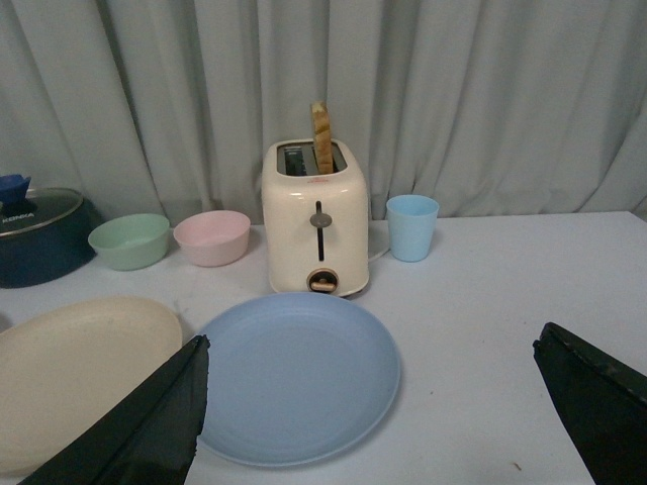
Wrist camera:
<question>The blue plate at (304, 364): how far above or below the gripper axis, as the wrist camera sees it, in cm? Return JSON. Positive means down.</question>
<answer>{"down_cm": 26}</answer>
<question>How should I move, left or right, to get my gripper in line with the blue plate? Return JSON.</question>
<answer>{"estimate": "left"}</answer>
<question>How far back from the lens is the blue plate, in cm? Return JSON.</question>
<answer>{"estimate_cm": 44}</answer>
